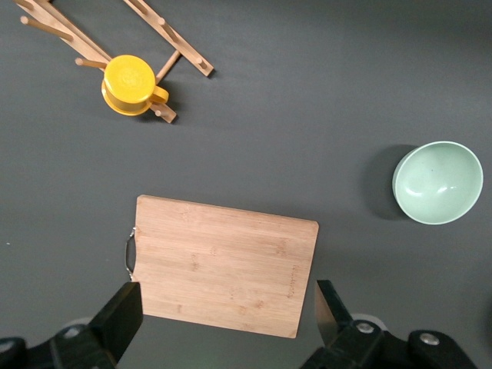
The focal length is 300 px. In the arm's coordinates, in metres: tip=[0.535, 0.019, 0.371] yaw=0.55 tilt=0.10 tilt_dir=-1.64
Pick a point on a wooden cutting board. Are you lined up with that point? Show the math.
Wooden cutting board: pixel (223, 265)
Spot straight below the gripper: (254, 186)
Offset right in the picture ≈ -0.062 m
Offset up in the picture ≈ -0.146 m
Picture right, in the arm's axes = (cos(yaw), sin(yaw)) = (cos(0.55), sin(0.55)) = (0.853, 0.523)
Picture up, in the arm's axes = (-sin(yaw), cos(yaw)) = (-0.523, 0.853)
Move = offset right × picture right + offset up × picture up = -0.062 × (0.853, 0.523) + (-0.146) × (-0.523, 0.853) = (0.023, -0.157) m
Target = tip + move = (0.535, 0.019) + (0.023, -0.157) = (0.558, -0.138) m
Distance to move = √(0.023² + (-0.157)²) = 0.159 m
Lined up (within 0.02 m)? 0.159 ≥ 0.02, so no
